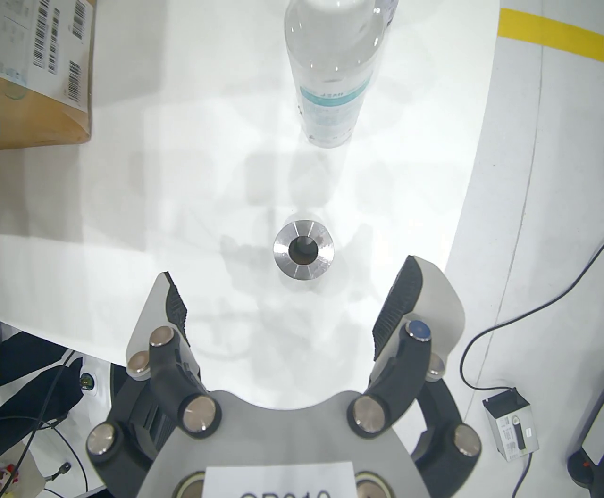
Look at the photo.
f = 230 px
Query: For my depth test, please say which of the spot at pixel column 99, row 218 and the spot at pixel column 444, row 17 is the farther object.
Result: the spot at pixel column 99, row 218
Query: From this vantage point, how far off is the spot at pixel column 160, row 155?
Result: 20.0 cm
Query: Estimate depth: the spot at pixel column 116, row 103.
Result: 19.9 cm
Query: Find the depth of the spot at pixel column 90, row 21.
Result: 17.8 cm
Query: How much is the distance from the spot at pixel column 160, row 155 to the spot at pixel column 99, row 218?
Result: 9.2 cm
